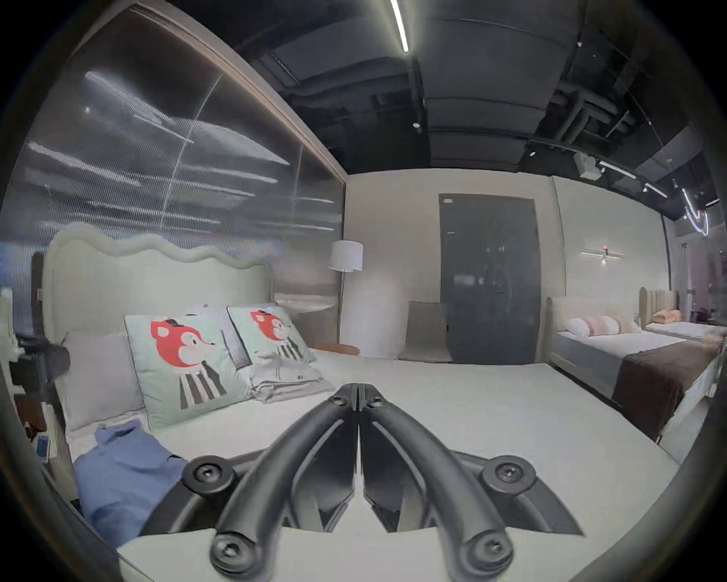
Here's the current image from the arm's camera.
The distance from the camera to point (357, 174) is 306 centimetres.
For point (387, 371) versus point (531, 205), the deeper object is point (531, 205).
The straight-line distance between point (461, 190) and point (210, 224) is 295 centimetres.
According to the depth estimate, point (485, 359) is 250 centimetres from the camera.
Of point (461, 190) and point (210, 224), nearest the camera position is point (210, 224).
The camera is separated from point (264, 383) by 73 centimetres.
